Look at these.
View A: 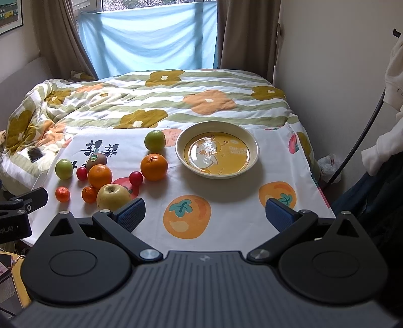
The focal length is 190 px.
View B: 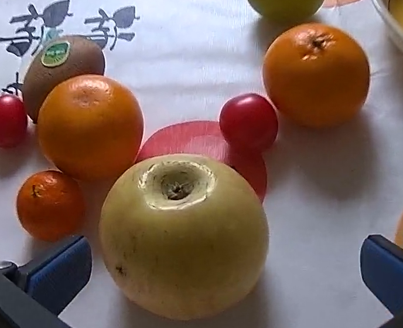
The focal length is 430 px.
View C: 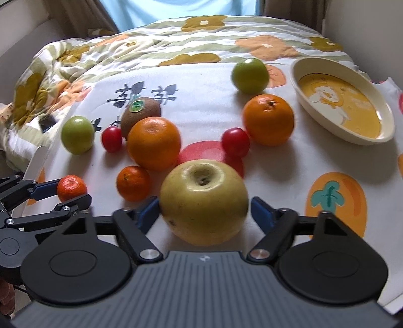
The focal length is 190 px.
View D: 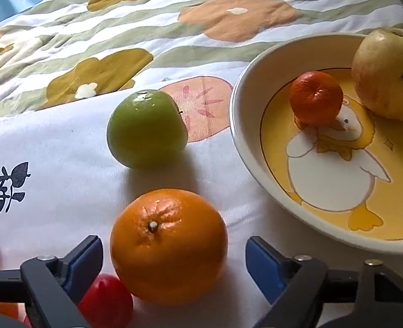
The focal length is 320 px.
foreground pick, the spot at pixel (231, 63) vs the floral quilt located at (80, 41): The spot at pixel (231, 63).
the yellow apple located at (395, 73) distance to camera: 7.2 in.
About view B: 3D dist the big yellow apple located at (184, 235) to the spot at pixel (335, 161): 4.4 in.
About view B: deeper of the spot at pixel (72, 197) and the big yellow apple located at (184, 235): The spot at pixel (72, 197).
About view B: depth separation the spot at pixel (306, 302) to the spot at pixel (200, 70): 3.5 in.
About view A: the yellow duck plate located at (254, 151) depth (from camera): 17.6 in.
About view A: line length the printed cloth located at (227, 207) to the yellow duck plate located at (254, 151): 6.3 in.
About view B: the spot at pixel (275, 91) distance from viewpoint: 9.2 in.
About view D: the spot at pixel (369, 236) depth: 6.6 in.
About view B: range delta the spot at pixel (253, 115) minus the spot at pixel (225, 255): 2.6 in.
